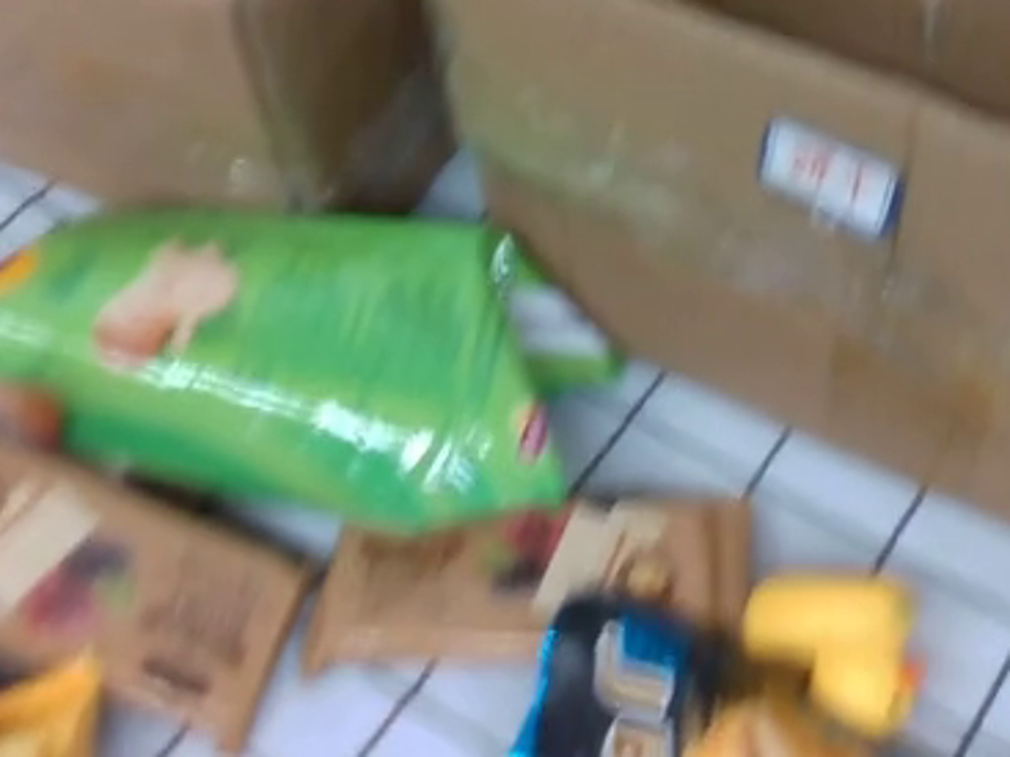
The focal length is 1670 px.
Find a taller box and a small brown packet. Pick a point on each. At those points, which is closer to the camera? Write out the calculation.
Taller box: pixel (1000, 83), depth ≈ 61.9 cm
Small brown packet: pixel (466, 593), depth ≈ 50.1 cm
Compare the depths: 50.1 < 61.9
Answer: small brown packet
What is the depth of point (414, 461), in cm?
48.7
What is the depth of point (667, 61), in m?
0.430
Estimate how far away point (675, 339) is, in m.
0.549
